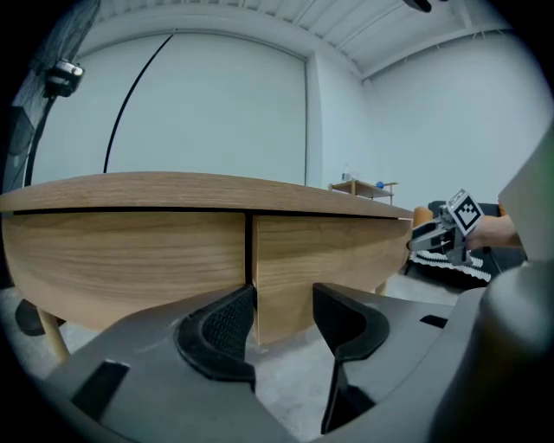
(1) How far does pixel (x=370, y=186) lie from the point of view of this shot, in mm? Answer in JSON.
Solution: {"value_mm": 902}
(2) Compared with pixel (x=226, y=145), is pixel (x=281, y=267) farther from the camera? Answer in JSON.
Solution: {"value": false}
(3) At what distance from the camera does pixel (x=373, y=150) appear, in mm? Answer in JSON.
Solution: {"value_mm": 1377}
